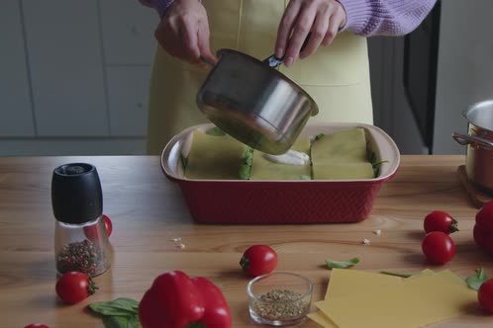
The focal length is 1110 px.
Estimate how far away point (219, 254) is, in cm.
140.1
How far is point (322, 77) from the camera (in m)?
1.831
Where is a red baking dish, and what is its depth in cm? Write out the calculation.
Position in the image: (281, 191)
Edges: (182, 191), (394, 173)
Size in pixels = √((394 - 182)² + (191 - 173)²) = 213 px
Actual size ≈ 27.9 cm
Depth = focal length × actual size / size in pixels = 1110 × 27.9 / 213 = 145.4 cm
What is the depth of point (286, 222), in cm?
148.2
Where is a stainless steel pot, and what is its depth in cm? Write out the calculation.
Position in the image: (254, 102)
Edges: (208, 75), (301, 129)
Size in pixels = √((301 - 208)² + (129 - 75)²) = 108 px
Actual size ≈ 12.9 cm
Depth = focal length × actual size / size in pixels = 1110 × 12.9 / 108 = 132.6 cm
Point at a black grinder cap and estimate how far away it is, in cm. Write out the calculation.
Position in the image: (76, 194)
Edges: (73, 163), (78, 223)
Size in pixels = √((78 - 73)² + (223 - 163)²) = 60 px
Actual size ≈ 7.1 cm
Depth = focal length × actual size / size in pixels = 1110 × 7.1 / 60 = 131.3 cm
